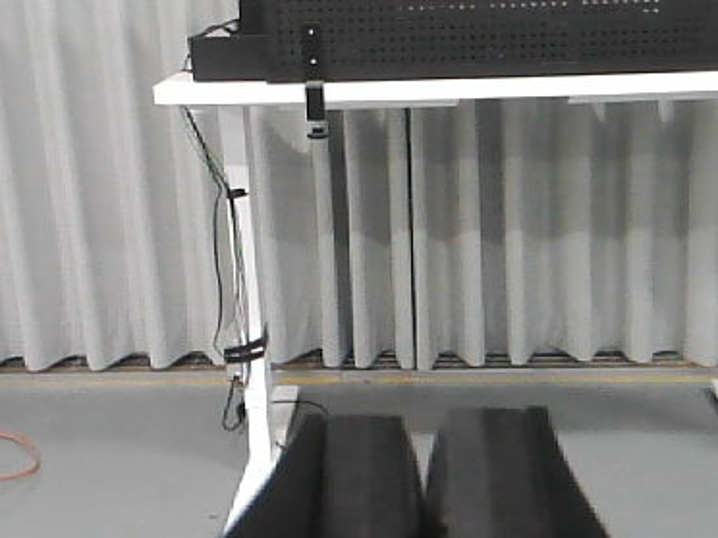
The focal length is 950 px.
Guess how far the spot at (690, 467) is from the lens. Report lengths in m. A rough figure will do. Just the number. 1.9
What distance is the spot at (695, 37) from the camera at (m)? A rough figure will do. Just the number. 1.4
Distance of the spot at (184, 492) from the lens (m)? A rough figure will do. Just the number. 1.9
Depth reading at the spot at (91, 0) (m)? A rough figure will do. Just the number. 2.2
